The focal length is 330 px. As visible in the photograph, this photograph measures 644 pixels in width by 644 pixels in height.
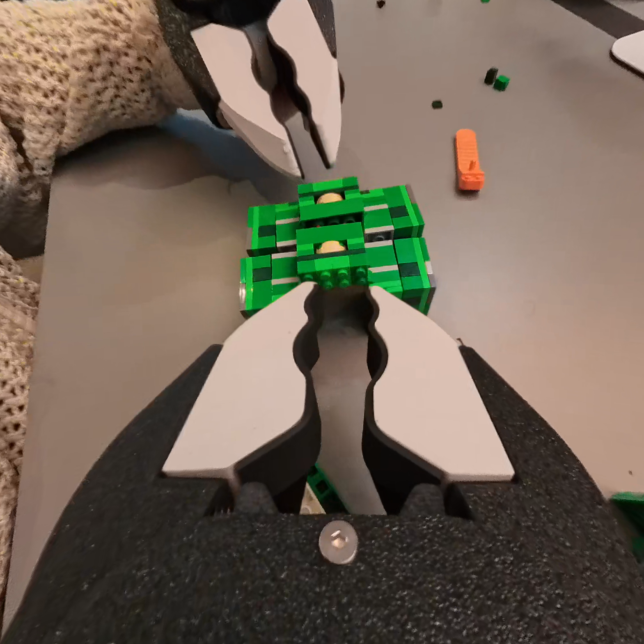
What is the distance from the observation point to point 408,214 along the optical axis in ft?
0.580

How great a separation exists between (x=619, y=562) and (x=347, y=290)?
181mm

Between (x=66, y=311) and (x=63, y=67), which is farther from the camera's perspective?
(x=63, y=67)

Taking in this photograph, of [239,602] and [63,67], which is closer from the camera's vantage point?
[239,602]

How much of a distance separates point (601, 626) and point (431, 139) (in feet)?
1.025

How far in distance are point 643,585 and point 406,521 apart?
1.38 inches

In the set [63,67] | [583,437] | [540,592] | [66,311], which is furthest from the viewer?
[63,67]

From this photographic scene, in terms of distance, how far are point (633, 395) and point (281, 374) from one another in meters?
0.194

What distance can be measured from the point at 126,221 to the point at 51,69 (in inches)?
4.94

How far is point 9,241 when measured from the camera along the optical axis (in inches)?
12.38

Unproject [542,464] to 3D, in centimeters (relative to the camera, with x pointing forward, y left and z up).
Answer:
(6.2, -4.3, -2.8)

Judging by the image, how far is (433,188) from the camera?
0.819 ft

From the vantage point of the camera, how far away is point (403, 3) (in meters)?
0.395

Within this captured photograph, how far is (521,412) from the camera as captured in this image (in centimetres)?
7.2

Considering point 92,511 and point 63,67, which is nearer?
point 92,511

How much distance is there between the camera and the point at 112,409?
0.203 metres

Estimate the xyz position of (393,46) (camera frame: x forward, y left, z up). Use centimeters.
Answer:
(35.1, -8.1, 30.4)

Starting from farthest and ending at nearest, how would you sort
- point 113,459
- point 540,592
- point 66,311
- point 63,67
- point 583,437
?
point 63,67 → point 66,311 → point 583,437 → point 113,459 → point 540,592

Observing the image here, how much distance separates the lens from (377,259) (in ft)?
0.547

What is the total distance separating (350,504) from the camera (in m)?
0.163

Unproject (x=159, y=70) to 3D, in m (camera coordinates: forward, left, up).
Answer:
(0.260, 0.125, 0.196)

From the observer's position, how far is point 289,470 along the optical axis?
2.85 inches

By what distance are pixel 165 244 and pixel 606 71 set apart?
16.88 inches
